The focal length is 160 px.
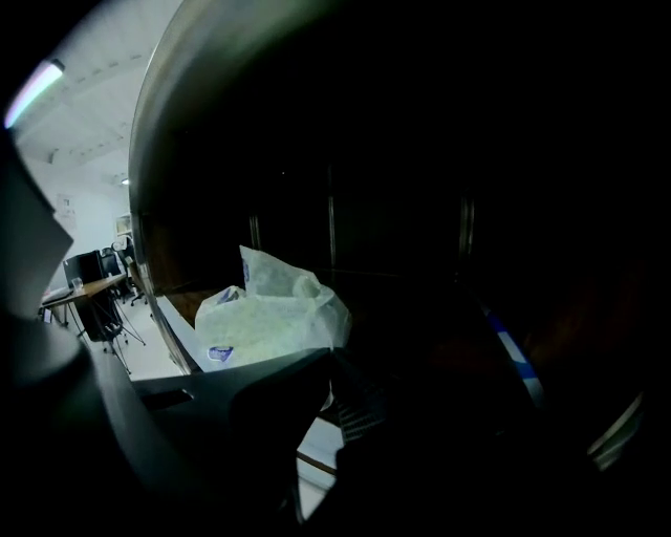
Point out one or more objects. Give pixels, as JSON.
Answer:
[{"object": "white-and-green plastic bag", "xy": [276, 309]}]

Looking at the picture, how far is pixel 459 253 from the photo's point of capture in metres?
0.306

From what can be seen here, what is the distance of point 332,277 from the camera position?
1.416ft

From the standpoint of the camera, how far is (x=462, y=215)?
0.291 meters

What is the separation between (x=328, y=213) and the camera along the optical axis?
433 millimetres
